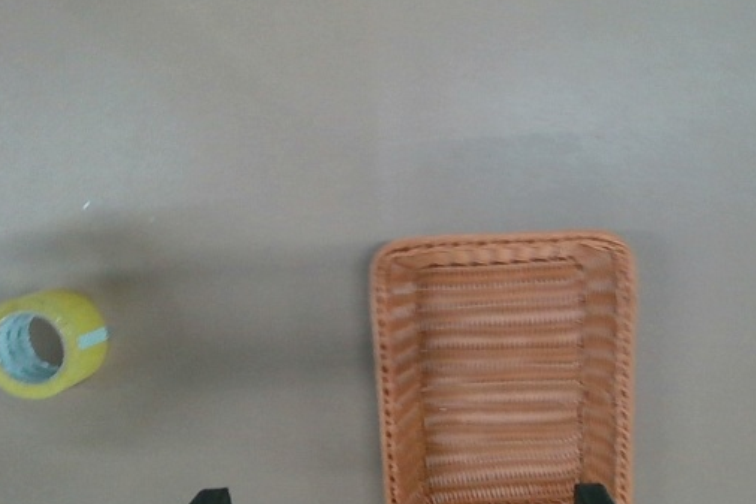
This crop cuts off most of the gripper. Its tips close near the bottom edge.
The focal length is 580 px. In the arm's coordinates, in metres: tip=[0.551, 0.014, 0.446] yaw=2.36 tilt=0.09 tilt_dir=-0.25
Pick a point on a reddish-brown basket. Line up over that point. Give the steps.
Reddish-brown basket: at (504, 331)
Going straight down, the gripper lands at: (461, 274)
Gap right in the picture ≈ 0.044 m
Gap up in the picture ≈ -0.060 m
Picture right, in the arm's axes = (cos(yaw), sin(yaw)) = (cos(2.36), sin(2.36)) = (-0.710, 0.704)
Picture up, in the arm's axes = (-sin(yaw), cos(yaw)) = (-0.704, -0.710)
Move = gap right × picture right + gap up × picture up = 0.044 × (-0.710, 0.704) + (-0.060) × (-0.704, -0.710) = (0.011, 0.074) m
Goal = tip + move = (0.551, 0.014) + (0.011, 0.074) = (0.562, 0.088) m
Length of the move = √(0.011² + 0.074²) = 0.075 m
Lined up before the move (within 0.02 m)? 0.075 ≥ 0.02, so no
